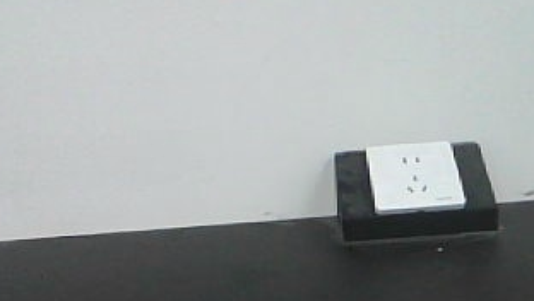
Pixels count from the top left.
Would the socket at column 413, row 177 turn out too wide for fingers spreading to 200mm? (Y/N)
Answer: N.
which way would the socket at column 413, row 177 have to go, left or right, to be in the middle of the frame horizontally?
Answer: Left.
